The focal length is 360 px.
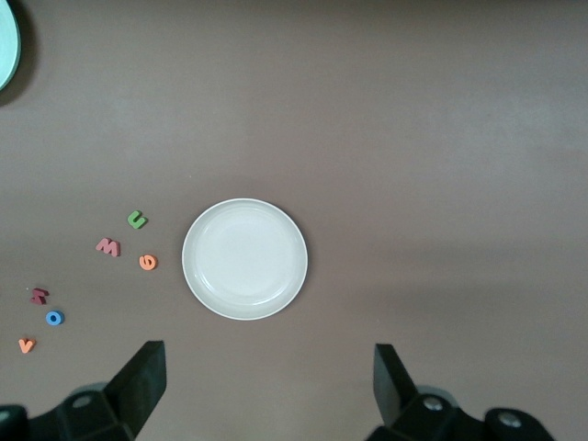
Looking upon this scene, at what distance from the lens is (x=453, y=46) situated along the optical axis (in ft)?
1.758

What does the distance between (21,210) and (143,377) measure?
23.95 inches

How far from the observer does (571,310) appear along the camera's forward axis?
1.946 feet

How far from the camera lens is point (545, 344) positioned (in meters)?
0.602

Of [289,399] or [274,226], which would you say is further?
[289,399]

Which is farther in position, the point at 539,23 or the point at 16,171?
the point at 16,171

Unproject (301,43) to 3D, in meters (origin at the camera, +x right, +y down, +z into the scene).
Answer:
(0.008, -0.271, 0.538)

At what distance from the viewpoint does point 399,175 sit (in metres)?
0.565

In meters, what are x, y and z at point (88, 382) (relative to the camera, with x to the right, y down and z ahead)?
(-0.369, 0.286, 0.625)

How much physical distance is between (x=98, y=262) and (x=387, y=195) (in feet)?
1.608

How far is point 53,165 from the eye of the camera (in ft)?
1.869

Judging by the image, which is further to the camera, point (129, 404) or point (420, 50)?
point (420, 50)

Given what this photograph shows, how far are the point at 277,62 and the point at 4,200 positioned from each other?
500 millimetres

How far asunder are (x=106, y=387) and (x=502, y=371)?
2.235 ft

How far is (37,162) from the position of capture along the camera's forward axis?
56.9 centimetres

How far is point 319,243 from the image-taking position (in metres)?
0.582

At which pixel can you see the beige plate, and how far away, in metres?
(244, 259), 0.583 metres

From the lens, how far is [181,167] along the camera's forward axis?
568mm
